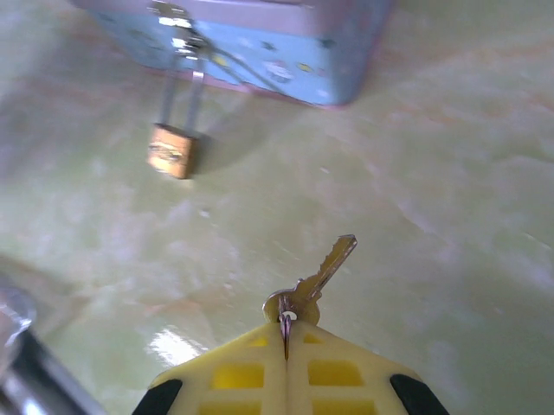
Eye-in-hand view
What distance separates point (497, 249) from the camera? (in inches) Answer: 6
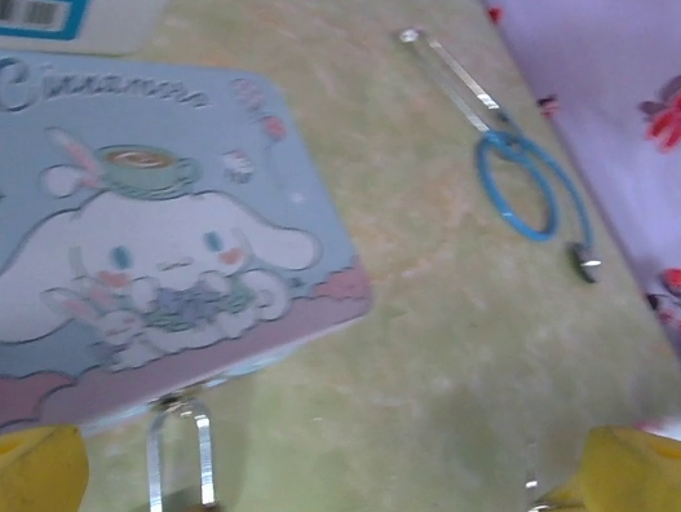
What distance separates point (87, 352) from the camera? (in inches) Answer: 6
